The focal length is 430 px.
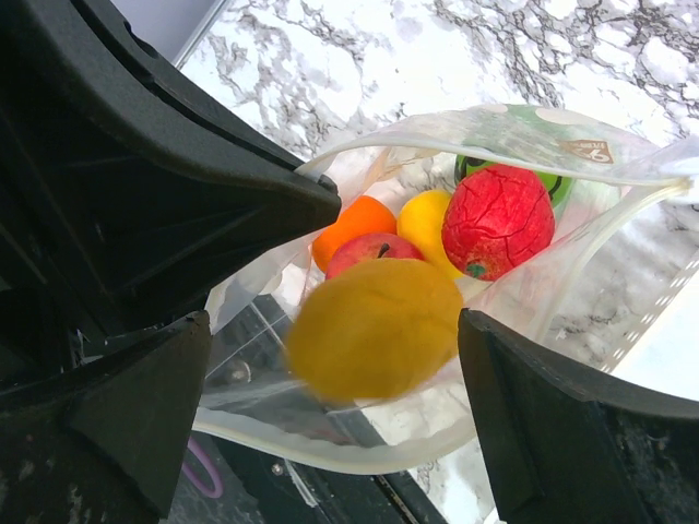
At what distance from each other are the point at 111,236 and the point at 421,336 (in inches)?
4.65

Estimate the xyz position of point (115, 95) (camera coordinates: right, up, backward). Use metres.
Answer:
(-0.038, 0.027, -0.068)

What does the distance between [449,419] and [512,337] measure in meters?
0.277

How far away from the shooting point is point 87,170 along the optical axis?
8.4 centimetres

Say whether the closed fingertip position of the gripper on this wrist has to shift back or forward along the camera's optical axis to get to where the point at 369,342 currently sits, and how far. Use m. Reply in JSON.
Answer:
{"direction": "forward", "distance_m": 0.019}

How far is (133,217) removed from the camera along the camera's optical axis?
0.339 feet

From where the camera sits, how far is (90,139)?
73 millimetres

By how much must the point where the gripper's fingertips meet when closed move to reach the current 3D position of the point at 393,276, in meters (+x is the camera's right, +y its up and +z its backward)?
(0.023, 0.015, -0.030)

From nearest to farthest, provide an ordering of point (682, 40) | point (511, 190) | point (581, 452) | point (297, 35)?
1. point (581, 452)
2. point (511, 190)
3. point (682, 40)
4. point (297, 35)

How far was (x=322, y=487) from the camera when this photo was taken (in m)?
0.403

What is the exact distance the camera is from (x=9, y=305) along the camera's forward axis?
94 mm

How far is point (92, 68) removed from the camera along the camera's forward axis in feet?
0.208

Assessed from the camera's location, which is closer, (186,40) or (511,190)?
(511,190)

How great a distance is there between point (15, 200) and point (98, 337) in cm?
5.8

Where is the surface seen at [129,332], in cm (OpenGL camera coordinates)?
(-6.5, -2.0, -12.4)

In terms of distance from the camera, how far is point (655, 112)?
0.311 m

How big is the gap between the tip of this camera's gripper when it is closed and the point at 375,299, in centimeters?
2.7

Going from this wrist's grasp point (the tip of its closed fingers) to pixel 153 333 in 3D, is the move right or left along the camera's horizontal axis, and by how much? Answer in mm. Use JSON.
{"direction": "left", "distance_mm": 51}

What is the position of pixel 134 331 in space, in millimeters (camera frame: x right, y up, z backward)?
(-62, -19, -121)

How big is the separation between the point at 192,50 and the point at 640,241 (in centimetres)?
49.6

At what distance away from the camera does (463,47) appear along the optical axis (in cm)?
36.9

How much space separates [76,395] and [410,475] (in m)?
0.351

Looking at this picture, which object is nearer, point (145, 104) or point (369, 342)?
point (145, 104)

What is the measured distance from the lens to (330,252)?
1.014ft

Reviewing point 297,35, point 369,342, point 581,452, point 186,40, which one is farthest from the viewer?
point 186,40

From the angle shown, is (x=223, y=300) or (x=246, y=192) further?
(x=223, y=300)

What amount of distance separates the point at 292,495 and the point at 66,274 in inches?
15.49
